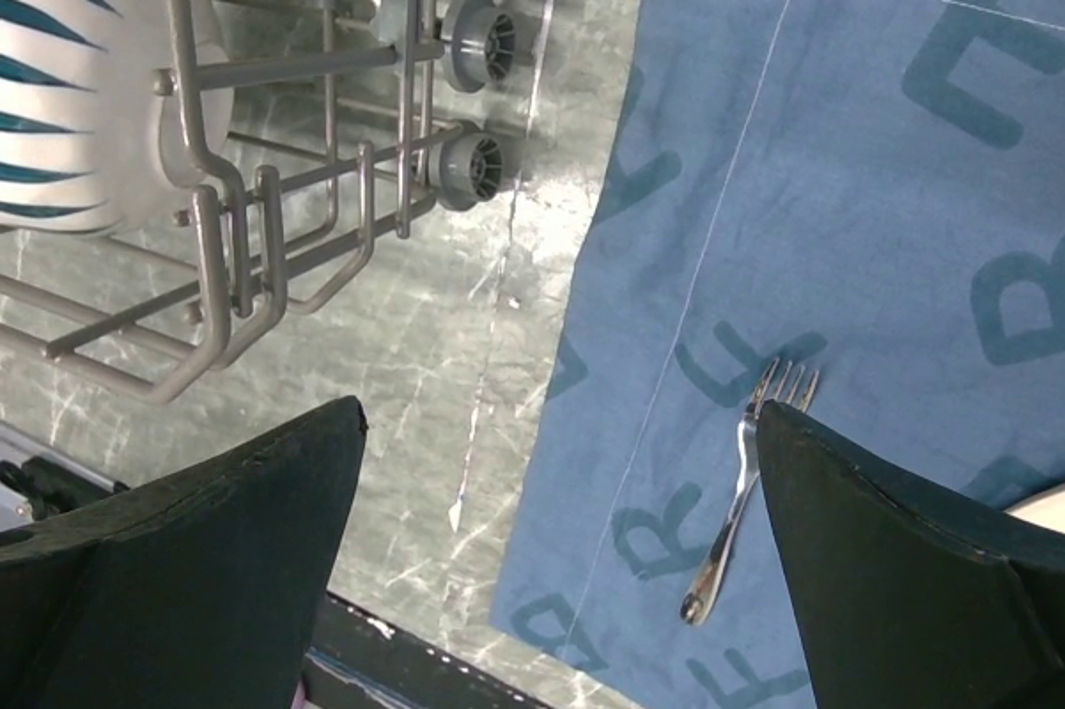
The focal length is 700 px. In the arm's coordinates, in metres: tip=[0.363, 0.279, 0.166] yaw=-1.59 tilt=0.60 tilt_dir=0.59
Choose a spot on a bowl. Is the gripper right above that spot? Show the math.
Bowl: pixel (71, 89)
Spot straight below the gripper: (704, 248)
Gap right in the image: about -0.160 m
Gap up in the image: about 0.064 m
Image right, in the arm's axes = (cos(yaw), sin(yaw)) = (cos(-1.59), sin(-1.59)) = (-0.019, -1.000)
Image up, in the arm's axes = (-sin(yaw), cos(yaw)) = (1.000, -0.019)
Move = gap right * image right + gap up * image up = -0.160 * (-0.019, -1.000) + 0.064 * (1.000, -0.019) = (0.067, 0.159) m
New position = tip + move = (0.363, 0.279) + (0.067, 0.159) = (0.430, 0.438) m
Length of the move = sqrt(0.067^2 + 0.159^2) = 0.173 m
Lined up (within 0.02 m)? 0.173 >= 0.02, so no
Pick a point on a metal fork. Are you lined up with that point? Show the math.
Metal fork: pixel (745, 497)
Spot straight below the gripper: (704, 248)
Gap right in the image: about 0.024 m
Gap up in the image: about -0.113 m
Image right, in the arm's axes = (cos(yaw), sin(yaw)) = (cos(-1.59), sin(-1.59)) = (-0.019, -1.000)
Image up, in the arm's axes = (-sin(yaw), cos(yaw)) = (1.000, -0.019)
Move = gap right * image right + gap up * image up = 0.024 * (-0.019, -1.000) + (-0.113) * (1.000, -0.019) = (-0.113, -0.022) m
New position = tip + move = (0.363, 0.279) + (-0.113, -0.022) = (0.250, 0.257) m
Length of the move = sqrt((-0.113)^2 + (-0.022)^2) = 0.115 m
Lined up (within 0.02 m)? 0.115 >= 0.02, so no
